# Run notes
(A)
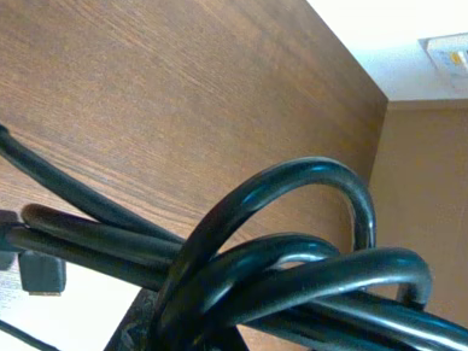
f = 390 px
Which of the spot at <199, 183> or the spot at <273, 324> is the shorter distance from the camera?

That's the spot at <273, 324>.

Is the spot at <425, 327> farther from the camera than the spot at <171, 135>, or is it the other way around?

That would be the spot at <171, 135>.

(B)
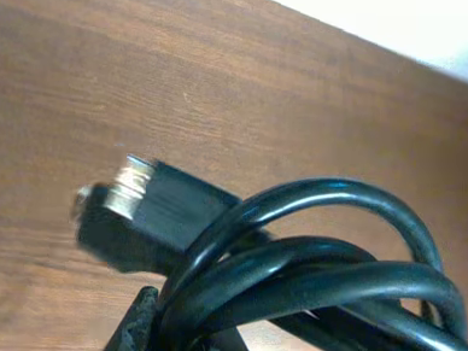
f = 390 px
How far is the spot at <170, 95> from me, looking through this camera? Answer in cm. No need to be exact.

I'd say 47 cm.

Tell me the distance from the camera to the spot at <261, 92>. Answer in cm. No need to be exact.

Somewhere near 55 cm.

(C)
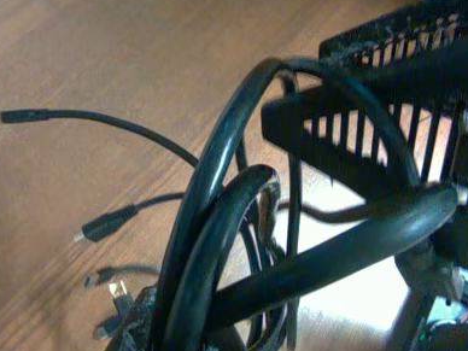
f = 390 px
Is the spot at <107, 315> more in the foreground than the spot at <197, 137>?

yes

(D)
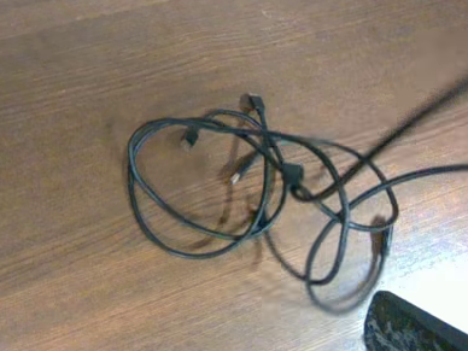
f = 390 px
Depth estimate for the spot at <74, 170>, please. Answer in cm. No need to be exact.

The depth is 41 cm.

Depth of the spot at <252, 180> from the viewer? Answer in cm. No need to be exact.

That's 46 cm.

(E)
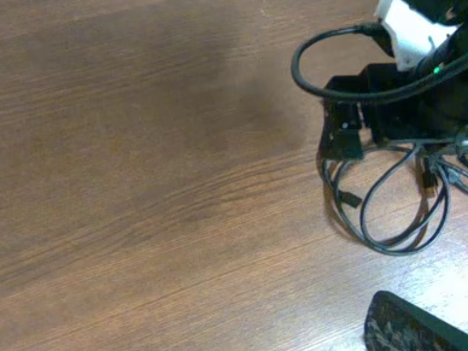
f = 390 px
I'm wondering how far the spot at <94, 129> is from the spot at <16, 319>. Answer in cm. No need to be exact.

I get 21 cm.

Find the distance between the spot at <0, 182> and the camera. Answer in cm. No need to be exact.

It's about 39 cm away.

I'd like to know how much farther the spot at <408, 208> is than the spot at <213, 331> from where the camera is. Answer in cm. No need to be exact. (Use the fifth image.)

By about 9 cm.

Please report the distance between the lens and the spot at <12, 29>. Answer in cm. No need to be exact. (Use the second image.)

Looks like 39 cm.

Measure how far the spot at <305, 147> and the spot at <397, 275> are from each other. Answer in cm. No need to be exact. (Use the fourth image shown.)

roughly 18 cm

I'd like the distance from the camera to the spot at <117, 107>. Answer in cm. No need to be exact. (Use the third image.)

The camera is 48 cm from the spot at <117, 107>.

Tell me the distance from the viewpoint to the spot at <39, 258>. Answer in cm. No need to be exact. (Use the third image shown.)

Its depth is about 39 cm.

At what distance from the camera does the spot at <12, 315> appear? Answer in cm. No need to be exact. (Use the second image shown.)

33 cm from the camera.

